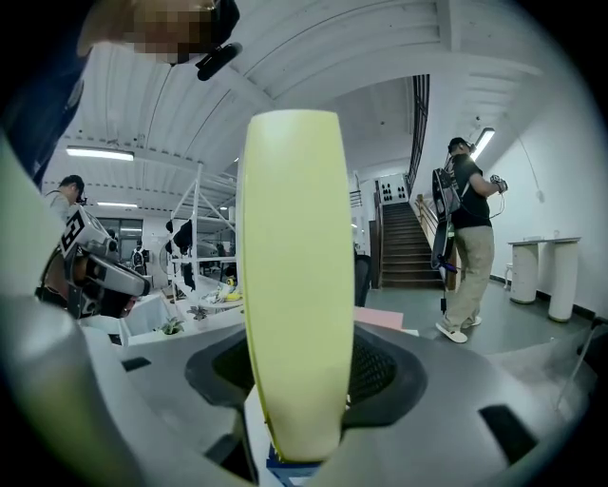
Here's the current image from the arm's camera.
[request] Between the folder located at <294, 275> and the spot at pixel <231, 316>, which is further from where the shot was taken?
[reply] The spot at pixel <231, 316>.
[request] How far off is the spot at pixel <249, 117> from whoever took this picture in meters?
[reply] I'd estimate 1.46m.
[request] Give the depth of the spot at pixel <192, 165> relative to the camera. I need it in meters.
[reply] I'd estimate 2.10m.
[request] What's the distance to the spot at pixel <411, 175> from the camera position in meters?
[reply] Looks like 4.14m.
[request] Which of the two, the spot at pixel <365, 190> or the spot at pixel <358, 198>, is further from the camera?
[reply] The more distant is the spot at pixel <358, 198>.
